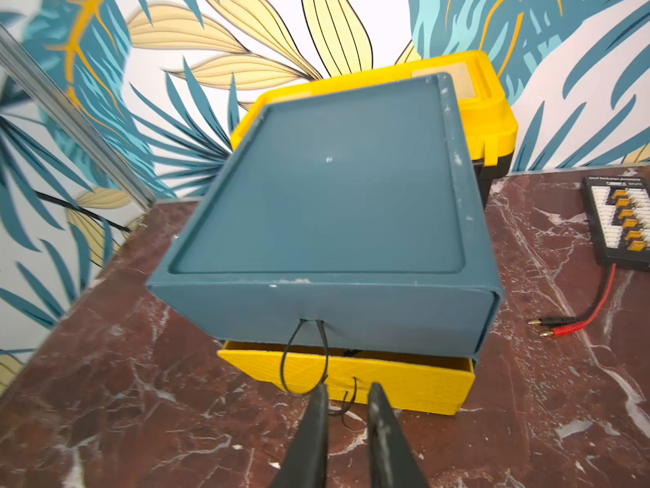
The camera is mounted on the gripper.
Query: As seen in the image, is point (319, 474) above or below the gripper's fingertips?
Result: Below.
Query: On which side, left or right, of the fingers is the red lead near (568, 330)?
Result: Right.
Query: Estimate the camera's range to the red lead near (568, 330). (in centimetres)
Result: 29.6 centimetres.
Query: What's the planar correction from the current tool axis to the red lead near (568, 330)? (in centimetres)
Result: 23.8 centimetres right; 12.5 centimetres down.
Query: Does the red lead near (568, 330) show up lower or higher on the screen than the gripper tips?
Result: Higher.
